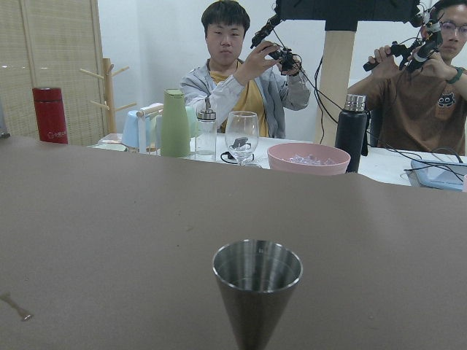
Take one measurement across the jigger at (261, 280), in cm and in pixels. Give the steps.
Physical span ≈ 4.8 cm
Edge pixels: (248, 239), (275, 324)
Apparent span = sqrt((275 - 248)^2 + (324 - 239)^2) = 89 px
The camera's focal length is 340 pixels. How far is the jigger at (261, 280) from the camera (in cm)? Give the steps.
Distance = focal length * physical span / apparent span = 340 * 4.8 / 89 = 18.3 cm
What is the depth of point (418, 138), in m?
1.53
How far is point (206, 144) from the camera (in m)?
0.93
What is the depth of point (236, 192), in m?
0.56
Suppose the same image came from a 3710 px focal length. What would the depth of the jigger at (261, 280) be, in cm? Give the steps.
Distance = focal length * physical span / apparent span = 3710 * 4.8 / 89 = 200.1 cm
